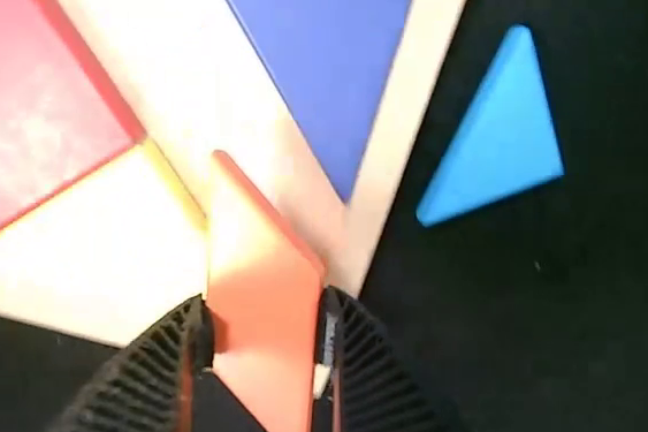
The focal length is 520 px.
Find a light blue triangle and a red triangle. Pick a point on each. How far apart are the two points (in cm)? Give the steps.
Light blue triangle: at (495, 128), depth: about 11.8 cm
Red triangle: at (18, 111), depth: about 12.9 cm
Gap across the image: about 11.3 cm
Depth gap = 12.9 - 11.8 = 1.1 cm
Distance = sqrt(gap across the image^2 + depth gap^2) = sqrt(11.3^2 + 1.1^2) = 11.4 cm
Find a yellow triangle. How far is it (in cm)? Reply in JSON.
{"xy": [76, 262], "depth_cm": 14.6}
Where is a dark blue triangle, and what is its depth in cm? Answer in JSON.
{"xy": [322, 53], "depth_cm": 11.8}
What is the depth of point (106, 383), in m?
0.096
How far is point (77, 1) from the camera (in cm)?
12.1
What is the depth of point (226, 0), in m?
0.115
